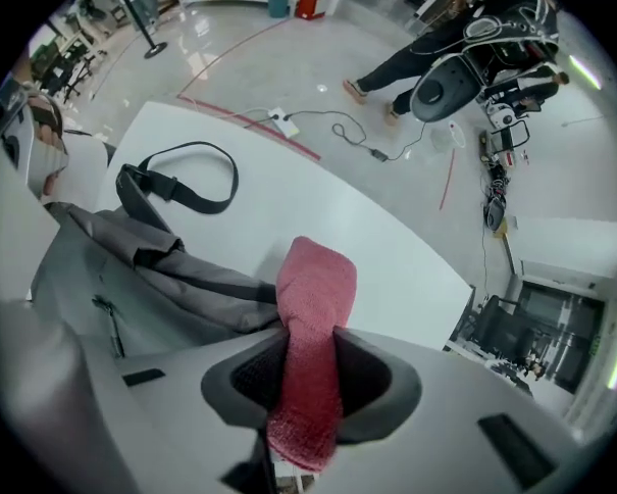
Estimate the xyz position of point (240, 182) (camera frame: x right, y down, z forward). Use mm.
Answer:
(-82, -78, 171)

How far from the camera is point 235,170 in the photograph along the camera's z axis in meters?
0.163

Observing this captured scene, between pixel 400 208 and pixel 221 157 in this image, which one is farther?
pixel 400 208

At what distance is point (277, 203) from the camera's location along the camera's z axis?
183mm

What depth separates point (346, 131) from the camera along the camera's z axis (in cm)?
96.9

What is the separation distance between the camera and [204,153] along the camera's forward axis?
159 mm

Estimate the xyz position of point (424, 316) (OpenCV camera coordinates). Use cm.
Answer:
(23.7, 14.1, 25.1)

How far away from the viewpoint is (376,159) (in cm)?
103.4

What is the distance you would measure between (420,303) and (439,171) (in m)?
1.657

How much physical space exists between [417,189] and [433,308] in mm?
1275

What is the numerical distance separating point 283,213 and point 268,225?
0.072ft

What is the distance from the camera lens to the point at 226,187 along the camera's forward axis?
0.170 meters

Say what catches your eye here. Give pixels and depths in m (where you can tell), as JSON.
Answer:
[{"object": "grey fabric", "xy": [143, 283]}, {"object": "pink cloth", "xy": [312, 326], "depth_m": 0.089}]

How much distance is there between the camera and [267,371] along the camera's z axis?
7.4 cm

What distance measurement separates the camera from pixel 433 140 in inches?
43.55

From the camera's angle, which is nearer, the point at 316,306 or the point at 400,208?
the point at 316,306

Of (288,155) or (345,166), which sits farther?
(345,166)

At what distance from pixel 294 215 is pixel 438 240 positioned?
163.7cm
